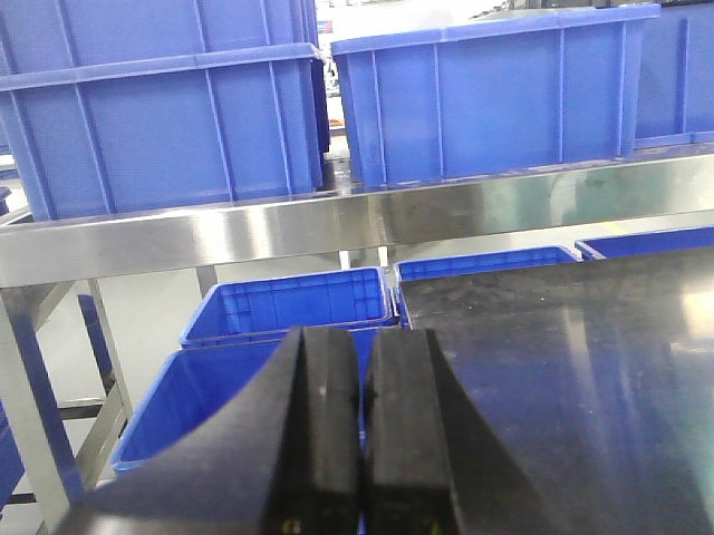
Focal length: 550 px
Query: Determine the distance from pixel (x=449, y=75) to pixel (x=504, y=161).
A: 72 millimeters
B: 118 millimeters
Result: B
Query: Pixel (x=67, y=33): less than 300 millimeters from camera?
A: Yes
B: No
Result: B
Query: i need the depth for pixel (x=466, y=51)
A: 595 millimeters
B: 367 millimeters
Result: A
